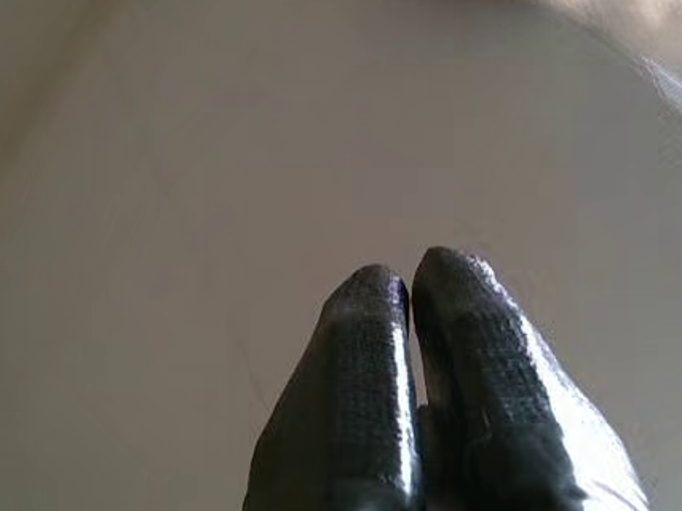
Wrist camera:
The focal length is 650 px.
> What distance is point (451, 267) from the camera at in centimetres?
8.8
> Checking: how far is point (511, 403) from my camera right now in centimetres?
6.3
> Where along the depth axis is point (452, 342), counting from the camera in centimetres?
7.2
